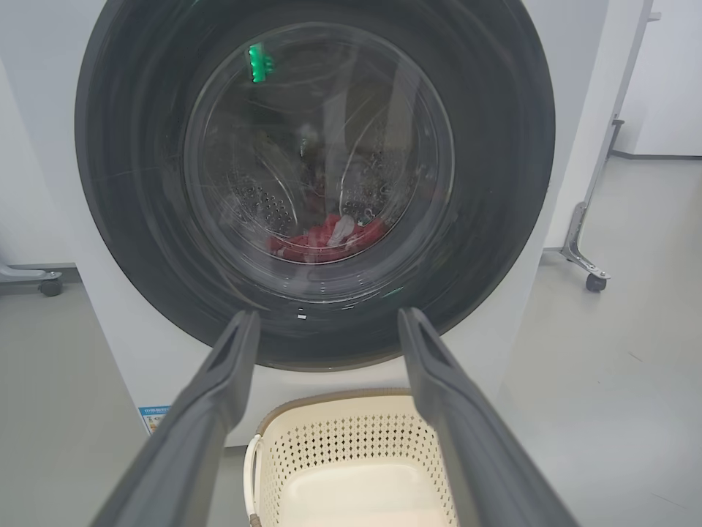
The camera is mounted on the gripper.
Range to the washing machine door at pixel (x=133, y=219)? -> 33.2 cm
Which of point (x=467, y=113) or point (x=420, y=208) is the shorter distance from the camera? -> point (x=467, y=113)
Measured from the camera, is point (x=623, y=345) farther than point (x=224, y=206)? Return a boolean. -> true
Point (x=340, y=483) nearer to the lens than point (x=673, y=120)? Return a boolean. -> true
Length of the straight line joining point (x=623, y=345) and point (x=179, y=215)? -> 96.8 cm
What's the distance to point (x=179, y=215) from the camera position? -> 37.1 cm
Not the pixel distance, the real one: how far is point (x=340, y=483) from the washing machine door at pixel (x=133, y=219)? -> 45.4 cm
